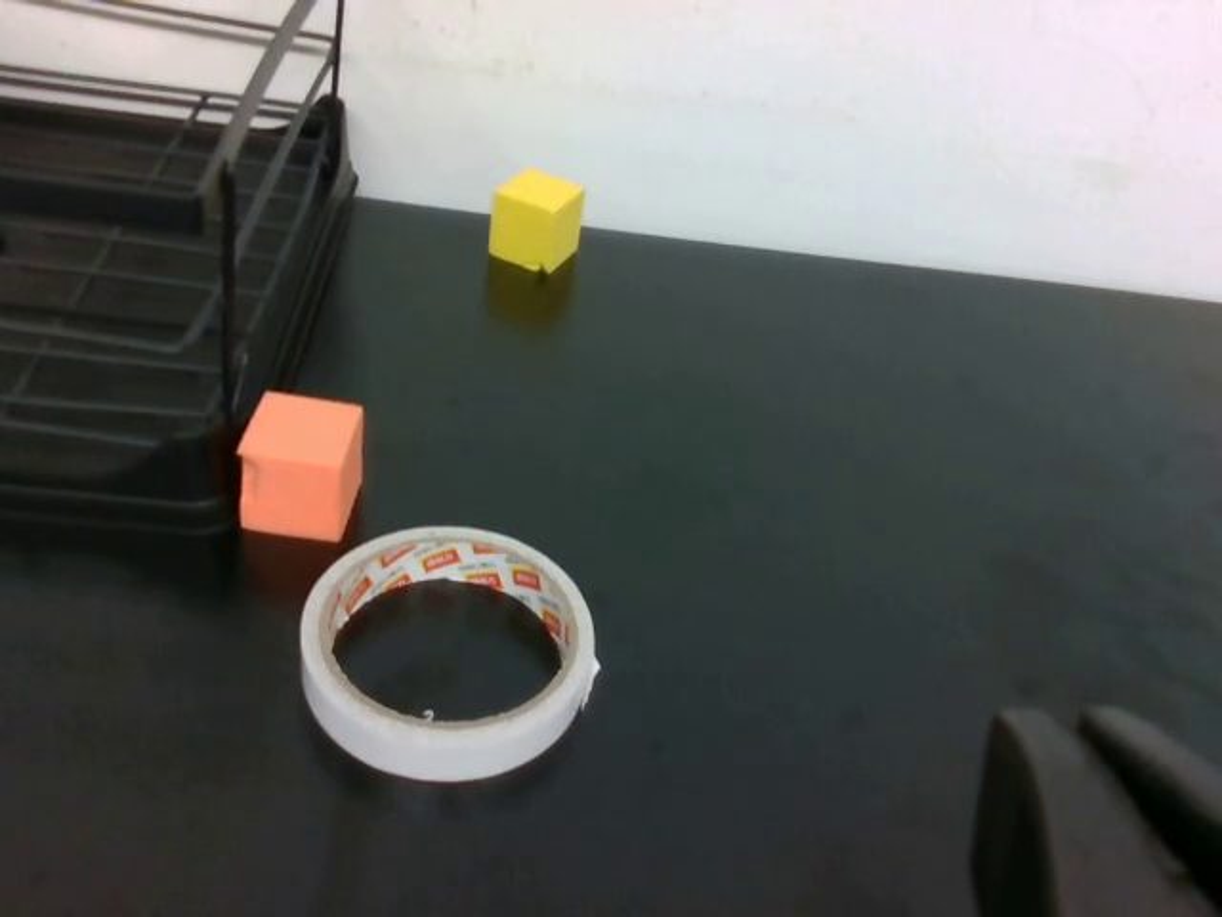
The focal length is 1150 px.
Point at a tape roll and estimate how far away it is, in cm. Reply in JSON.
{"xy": [396, 744], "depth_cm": 34.8}
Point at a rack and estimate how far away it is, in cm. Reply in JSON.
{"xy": [176, 209], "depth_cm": 33.9}
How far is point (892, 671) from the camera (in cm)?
42.5
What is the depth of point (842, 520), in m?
0.49
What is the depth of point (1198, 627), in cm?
48.1
